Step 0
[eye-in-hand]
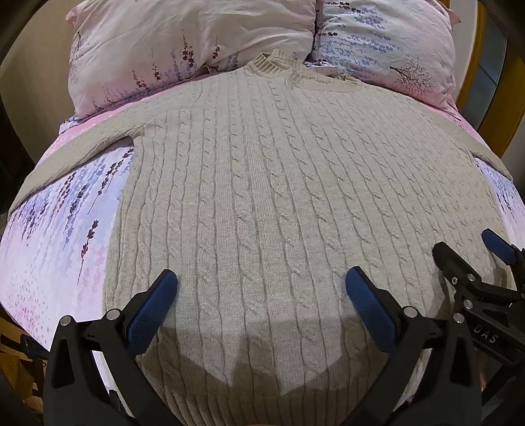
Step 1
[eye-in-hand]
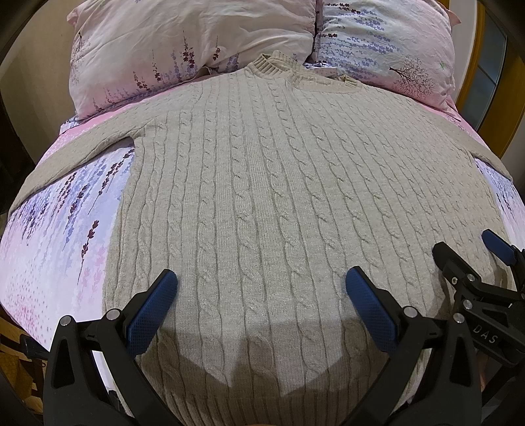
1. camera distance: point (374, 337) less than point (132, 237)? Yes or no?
Yes
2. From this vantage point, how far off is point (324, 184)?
Approx. 14.7 cm
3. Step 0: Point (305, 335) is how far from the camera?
Approx. 9.1 cm
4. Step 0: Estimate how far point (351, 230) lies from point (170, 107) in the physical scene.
Approx. 26.1 cm
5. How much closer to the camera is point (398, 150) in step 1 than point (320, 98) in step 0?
5.8 cm
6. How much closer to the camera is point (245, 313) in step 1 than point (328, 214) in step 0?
3.4 cm
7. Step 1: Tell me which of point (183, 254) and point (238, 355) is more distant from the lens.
Point (183, 254)
